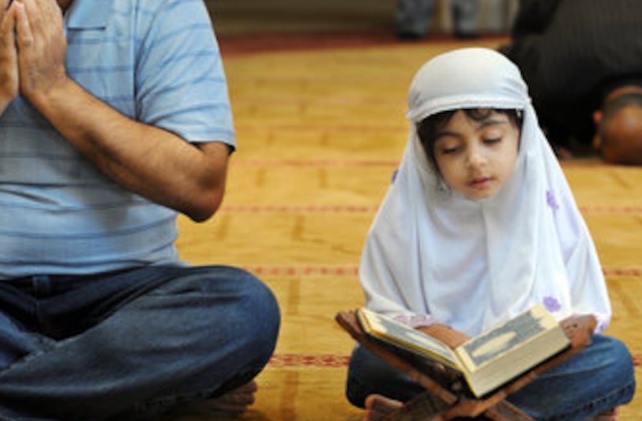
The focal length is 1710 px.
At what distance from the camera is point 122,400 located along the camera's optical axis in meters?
2.65

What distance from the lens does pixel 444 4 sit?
32.8 feet

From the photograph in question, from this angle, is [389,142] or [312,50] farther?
[312,50]

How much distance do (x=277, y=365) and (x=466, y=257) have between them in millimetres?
585

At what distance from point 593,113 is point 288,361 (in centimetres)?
255

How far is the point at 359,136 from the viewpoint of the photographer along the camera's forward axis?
6.06m

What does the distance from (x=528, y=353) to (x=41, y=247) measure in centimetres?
85

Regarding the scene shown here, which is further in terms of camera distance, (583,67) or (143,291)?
(583,67)

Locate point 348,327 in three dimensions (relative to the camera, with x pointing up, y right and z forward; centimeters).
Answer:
(-16, 4, 235)

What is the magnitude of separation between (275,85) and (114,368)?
4.90 m

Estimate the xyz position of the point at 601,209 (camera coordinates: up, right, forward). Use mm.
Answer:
(2, 769, 4685)

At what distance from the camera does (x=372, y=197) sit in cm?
486

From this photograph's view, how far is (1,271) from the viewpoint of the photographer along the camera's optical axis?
2.72 metres

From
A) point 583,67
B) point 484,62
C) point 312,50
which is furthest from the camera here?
point 312,50

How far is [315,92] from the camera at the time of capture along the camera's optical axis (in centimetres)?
726

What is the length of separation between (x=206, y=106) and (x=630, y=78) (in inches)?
109

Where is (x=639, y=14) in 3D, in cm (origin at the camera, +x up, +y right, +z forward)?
(61, 99, 531)

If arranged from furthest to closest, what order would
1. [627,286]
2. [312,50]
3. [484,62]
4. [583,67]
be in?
[312,50] → [583,67] → [627,286] → [484,62]

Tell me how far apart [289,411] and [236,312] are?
251mm

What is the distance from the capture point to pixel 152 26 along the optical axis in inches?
108

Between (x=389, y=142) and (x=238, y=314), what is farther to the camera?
(x=389, y=142)

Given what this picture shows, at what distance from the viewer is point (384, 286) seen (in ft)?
8.69

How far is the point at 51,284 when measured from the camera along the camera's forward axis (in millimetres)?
2723
